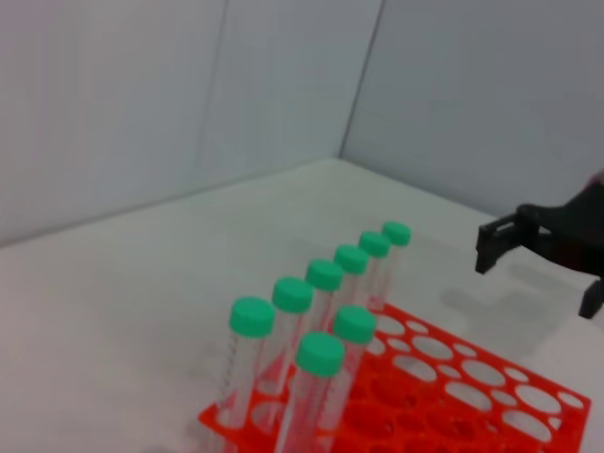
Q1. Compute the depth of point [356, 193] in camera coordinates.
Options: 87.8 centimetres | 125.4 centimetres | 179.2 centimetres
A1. 87.8 centimetres

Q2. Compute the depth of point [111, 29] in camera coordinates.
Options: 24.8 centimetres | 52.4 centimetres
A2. 52.4 centimetres

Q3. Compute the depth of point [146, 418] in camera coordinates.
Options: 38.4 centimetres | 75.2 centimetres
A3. 38.4 centimetres

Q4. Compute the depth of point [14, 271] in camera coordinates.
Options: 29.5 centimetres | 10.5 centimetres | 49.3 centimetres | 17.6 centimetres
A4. 49.3 centimetres

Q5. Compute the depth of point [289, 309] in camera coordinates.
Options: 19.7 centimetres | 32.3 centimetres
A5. 32.3 centimetres

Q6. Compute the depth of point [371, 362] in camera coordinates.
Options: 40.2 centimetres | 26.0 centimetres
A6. 40.2 centimetres

